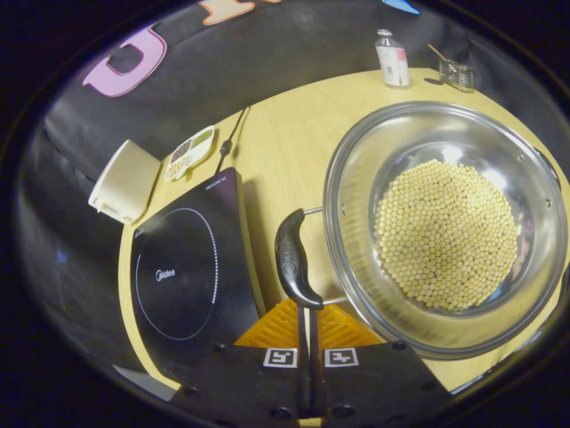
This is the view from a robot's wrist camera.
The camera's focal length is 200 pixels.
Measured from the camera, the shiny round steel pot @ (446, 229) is 14.2cm away.
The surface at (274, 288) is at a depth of 20.1cm.
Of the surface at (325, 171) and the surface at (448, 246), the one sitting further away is the surface at (325, 171).
